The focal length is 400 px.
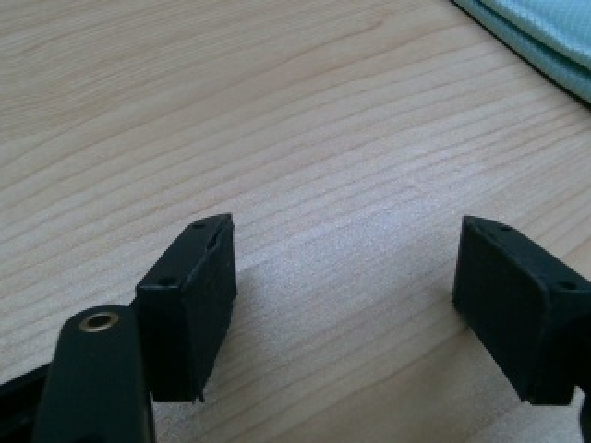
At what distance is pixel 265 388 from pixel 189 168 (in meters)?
0.071

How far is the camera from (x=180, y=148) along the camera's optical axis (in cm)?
13.4

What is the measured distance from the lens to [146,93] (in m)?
0.148

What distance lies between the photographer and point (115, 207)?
122 mm

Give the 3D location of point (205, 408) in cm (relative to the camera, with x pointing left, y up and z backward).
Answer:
(2.1, -4.4, -9.3)

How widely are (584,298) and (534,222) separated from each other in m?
0.060

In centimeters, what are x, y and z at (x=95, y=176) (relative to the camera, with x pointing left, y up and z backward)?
(6.4, 1.4, -12.9)

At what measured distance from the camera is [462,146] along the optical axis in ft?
0.431

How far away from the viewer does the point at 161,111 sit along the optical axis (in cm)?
14.3

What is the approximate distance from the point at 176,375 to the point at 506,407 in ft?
0.247

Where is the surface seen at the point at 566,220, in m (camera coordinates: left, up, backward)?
(-0.081, 0.000, -0.116)

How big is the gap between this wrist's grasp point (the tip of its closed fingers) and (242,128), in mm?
56

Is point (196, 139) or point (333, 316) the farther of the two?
point (196, 139)

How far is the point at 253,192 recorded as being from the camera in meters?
0.124

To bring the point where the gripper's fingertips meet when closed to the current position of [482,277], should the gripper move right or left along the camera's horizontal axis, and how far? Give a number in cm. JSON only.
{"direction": "right", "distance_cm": 2.6}

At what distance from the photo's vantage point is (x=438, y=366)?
9.6cm

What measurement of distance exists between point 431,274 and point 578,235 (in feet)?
0.153

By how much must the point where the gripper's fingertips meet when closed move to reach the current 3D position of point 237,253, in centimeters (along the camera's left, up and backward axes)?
(2.9, -0.2, -0.1)

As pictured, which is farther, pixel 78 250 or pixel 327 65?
pixel 327 65

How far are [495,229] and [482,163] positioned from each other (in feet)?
0.176

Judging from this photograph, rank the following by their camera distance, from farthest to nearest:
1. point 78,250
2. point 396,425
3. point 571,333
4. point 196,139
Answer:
point 196,139, point 78,250, point 396,425, point 571,333

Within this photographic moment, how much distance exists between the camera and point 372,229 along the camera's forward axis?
11.6cm

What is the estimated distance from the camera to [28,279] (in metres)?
0.111

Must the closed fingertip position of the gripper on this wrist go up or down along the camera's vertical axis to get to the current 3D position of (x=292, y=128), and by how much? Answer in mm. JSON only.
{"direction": "up", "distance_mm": 39}

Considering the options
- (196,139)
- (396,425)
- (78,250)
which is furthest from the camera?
(196,139)

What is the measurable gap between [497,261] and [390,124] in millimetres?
74

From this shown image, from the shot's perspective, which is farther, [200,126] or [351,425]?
[200,126]
